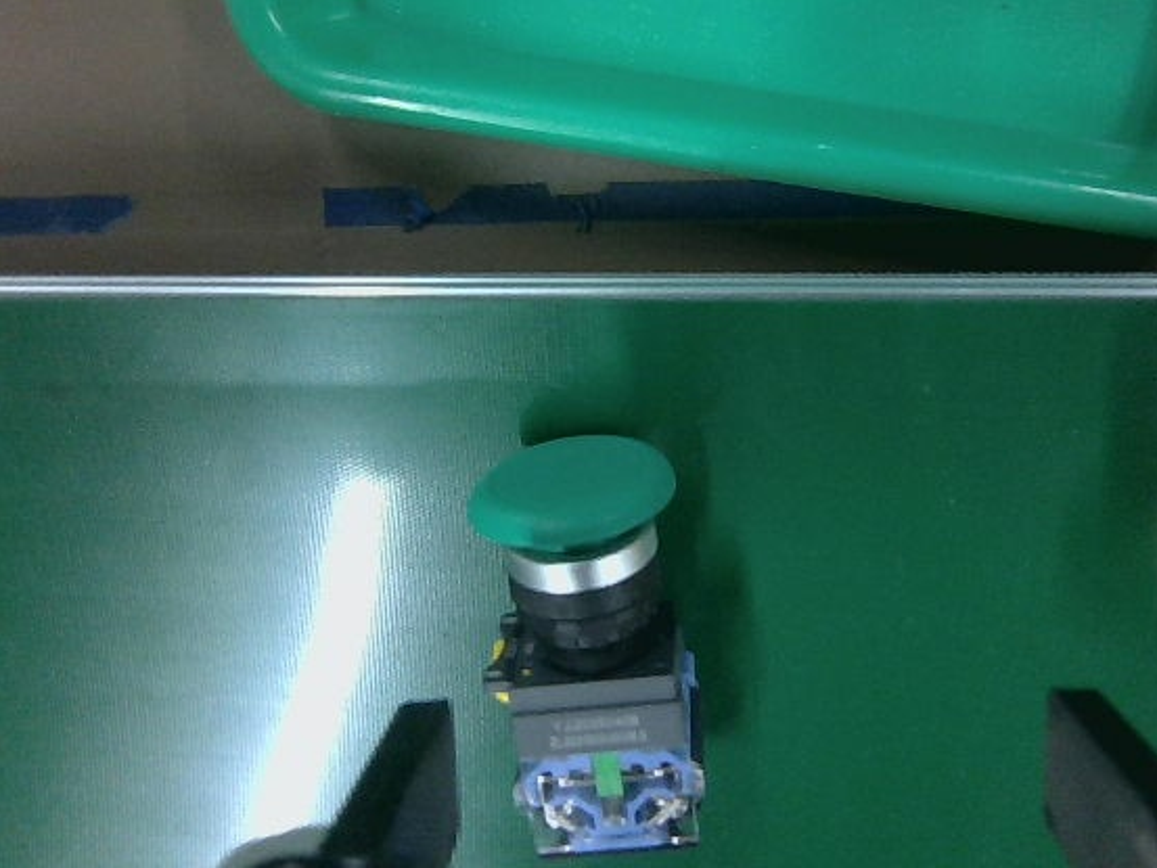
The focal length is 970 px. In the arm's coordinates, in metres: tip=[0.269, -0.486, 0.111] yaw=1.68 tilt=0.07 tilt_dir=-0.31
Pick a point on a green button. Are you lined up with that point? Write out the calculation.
Green button: at (563, 496)
Spot straight below the gripper: (734, 603)
Error right in the image ≈ -0.032 m
Error up in the image ≈ 0.030 m
Image right, in the arm's axes = (cos(yaw), sin(yaw)) = (cos(1.68), sin(1.68)) = (-0.109, 0.994)
Image up, in the arm's axes = (-sin(yaw), cos(yaw)) = (-0.994, -0.109)
Move = error right * image right + error up * image up = -0.032 * (-0.109, 0.994) + 0.030 * (-0.994, -0.109) = (-0.026, -0.035) m
Goal = tip + move = (0.269, -0.486) + (-0.026, -0.035) = (0.243, -0.521) m
Length of the move = sqrt((-0.026)^2 + (-0.035)^2) = 0.044 m
Lined up (within 0.02 m)? 0.044 >= 0.02, so no
